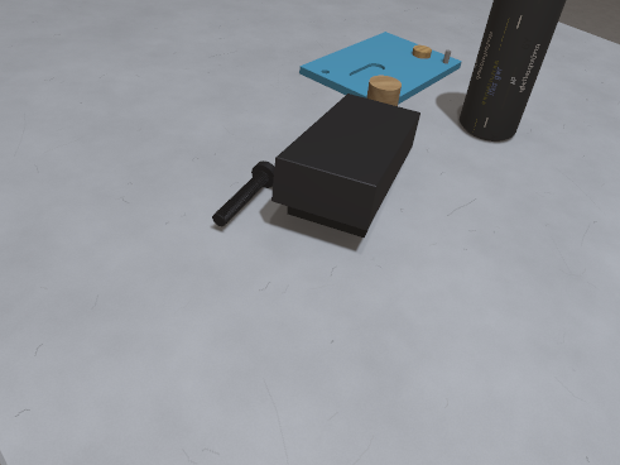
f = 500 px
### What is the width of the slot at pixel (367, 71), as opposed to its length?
About 1.9 cm.

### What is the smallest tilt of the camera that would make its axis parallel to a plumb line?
About 48°.

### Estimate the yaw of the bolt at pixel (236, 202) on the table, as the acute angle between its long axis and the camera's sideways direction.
About 64°.

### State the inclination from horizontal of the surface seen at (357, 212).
About 81°.

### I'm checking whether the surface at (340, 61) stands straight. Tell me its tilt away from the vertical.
About 90°.

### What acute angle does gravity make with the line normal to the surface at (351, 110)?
About 9°.

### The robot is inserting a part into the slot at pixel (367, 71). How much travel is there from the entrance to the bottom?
About 0.4 cm.

